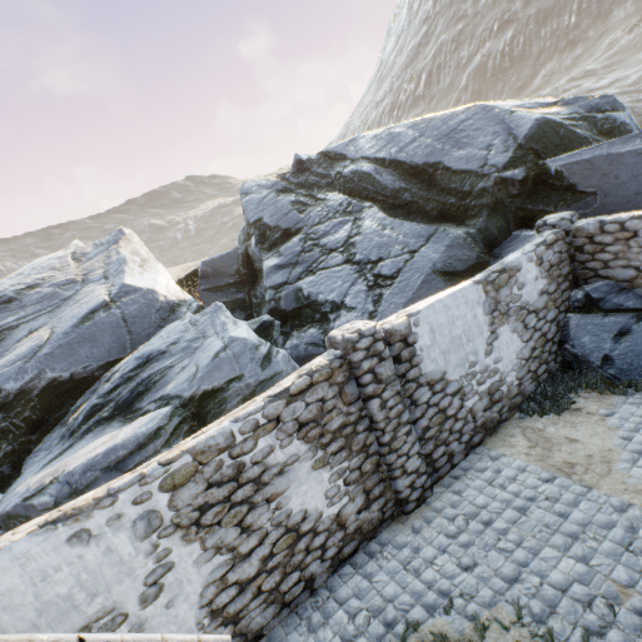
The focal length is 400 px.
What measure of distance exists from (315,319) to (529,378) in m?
5.62

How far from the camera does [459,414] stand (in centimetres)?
718

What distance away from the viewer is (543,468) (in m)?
6.44

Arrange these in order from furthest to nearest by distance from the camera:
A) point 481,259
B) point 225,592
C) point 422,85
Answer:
point 422,85 → point 481,259 → point 225,592

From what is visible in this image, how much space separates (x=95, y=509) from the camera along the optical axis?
4.43 m

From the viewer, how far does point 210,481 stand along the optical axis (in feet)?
16.5

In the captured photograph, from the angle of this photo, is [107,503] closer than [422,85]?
Yes

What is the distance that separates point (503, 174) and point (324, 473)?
30.9 ft

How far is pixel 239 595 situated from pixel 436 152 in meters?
12.7

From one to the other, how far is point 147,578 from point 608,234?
977cm

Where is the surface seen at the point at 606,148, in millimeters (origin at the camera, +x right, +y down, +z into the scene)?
(7097, -4296, 9648)

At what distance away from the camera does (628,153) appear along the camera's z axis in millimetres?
9335

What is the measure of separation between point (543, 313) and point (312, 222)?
26.1ft

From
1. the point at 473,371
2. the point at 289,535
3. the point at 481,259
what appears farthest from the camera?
the point at 481,259

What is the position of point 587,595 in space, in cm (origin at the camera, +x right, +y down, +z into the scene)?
(310, 317, 450)

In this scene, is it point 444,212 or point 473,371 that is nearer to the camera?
point 473,371

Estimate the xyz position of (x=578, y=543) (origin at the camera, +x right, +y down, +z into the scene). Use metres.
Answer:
(3.38, 2.91, 5.08)

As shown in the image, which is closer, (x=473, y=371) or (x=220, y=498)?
(x=220, y=498)

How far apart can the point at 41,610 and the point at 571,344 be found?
31.3 ft

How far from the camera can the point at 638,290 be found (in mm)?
7938

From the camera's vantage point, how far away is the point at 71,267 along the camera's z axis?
56.2 ft

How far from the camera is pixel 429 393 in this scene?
6.77 m

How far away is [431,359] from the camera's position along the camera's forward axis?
6744 millimetres
